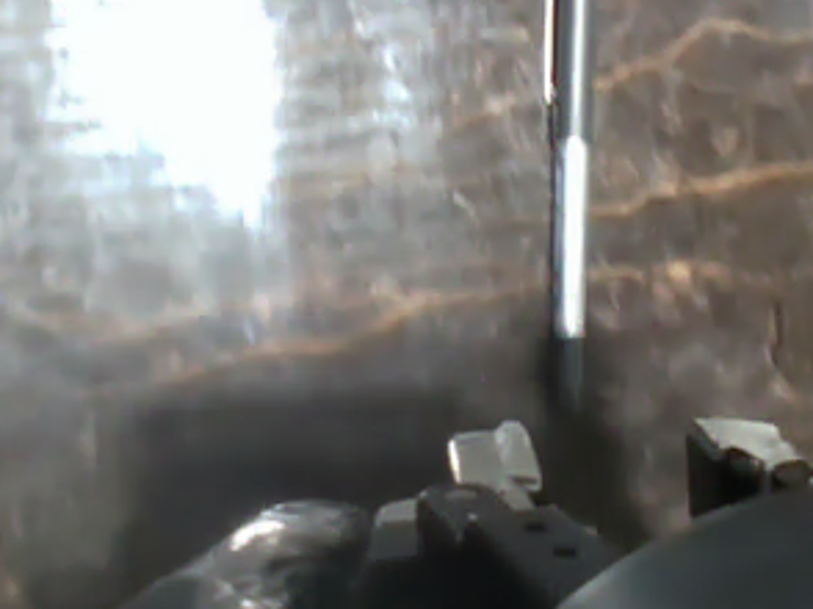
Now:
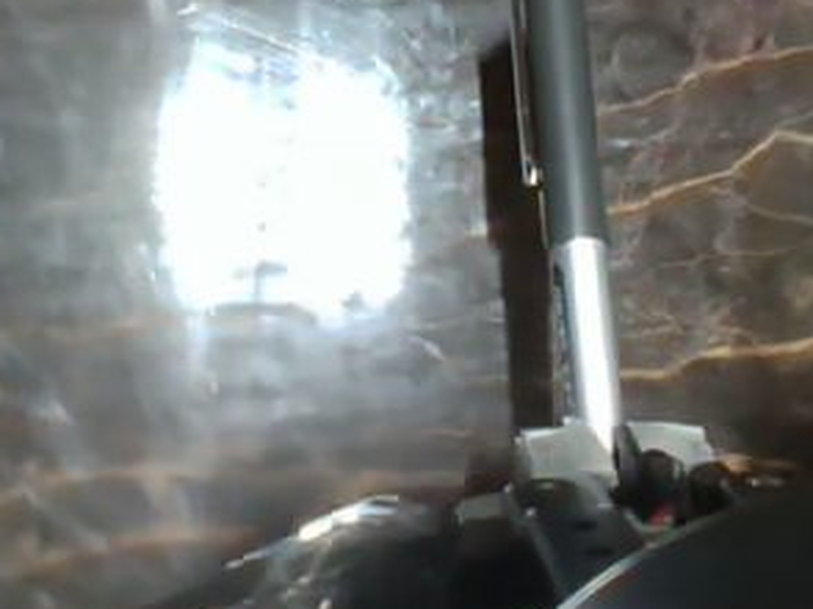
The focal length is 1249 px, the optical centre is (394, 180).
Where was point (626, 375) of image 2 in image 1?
[600, 214]
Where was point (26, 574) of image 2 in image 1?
[171, 377]
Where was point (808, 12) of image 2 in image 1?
out of view
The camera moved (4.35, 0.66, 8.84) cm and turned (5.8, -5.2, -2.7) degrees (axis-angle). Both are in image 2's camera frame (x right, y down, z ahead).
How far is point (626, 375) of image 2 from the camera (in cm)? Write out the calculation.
Same point in image 1: (600, 214)
Lens distortion: small
Corrected for the turn = (600, 214) rotated by (-5.8, 5.2, 2.7) degrees = (716, 356)
Disparity in x = 716 − 626 = 90 px
Pixels from centre = 716 − 394 = 322 px
Depth = (focal length × move right − pixels from centre × move ahead) ÷ disparity = (1249 × 4.35 − 322 × 8.84) ÷ 90 = (5433.15 − 2846.48) ÷ 90 = 2586.67 ÷ 90 = 28.7 cm
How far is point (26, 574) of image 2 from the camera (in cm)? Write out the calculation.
Same point in image 1: (171, 377)
Lens distortion: small
Corrected for the turn = (171, 377) rotated by (-5.8, 5.2, 2.7) degrees = (271, 498)
Disparity in x = 271 − 26 = 245 px
Pixels from centre = 271 − 394 = -123 px
Depth = (focal length × move right − pixels from centre × move ahead) ÷ disparity = (1249 × 4.35 − (-123) × 8.84) ÷ 245 = (5433.15 − (-1087.32)) ÷ 245 = 6520.47 ÷ 245 = 26.6 cm
